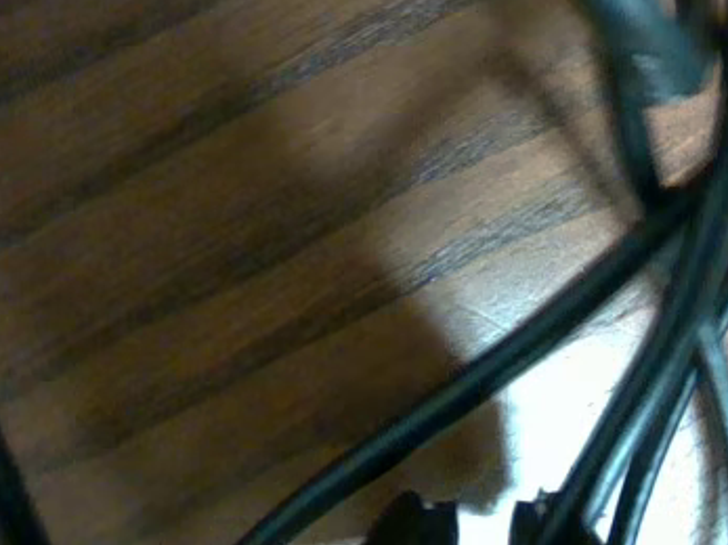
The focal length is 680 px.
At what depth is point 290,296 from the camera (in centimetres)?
9.1

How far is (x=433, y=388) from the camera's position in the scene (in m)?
0.096

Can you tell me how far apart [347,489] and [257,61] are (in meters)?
0.058

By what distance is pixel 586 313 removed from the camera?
0.314ft

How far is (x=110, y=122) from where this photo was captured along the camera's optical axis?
0.084 meters

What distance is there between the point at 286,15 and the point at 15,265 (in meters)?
0.043

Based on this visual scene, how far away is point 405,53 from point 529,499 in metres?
0.068

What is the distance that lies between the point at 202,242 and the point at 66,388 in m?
0.025

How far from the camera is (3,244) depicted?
0.281 ft

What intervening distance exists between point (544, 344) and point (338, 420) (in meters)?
0.031

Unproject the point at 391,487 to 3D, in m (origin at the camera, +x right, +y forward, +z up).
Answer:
(0.004, 0.099, -0.031)

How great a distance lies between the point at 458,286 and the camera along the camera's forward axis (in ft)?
0.304

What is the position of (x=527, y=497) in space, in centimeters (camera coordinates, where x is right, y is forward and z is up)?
(2.5, 10.2, -3.5)

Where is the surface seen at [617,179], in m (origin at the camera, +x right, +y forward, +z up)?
(0.035, 0.091, 0.013)

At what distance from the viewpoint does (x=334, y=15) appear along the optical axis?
8.3 cm

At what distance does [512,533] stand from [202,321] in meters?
0.056

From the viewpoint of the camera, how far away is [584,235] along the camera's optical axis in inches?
3.65

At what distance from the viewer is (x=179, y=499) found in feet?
0.315
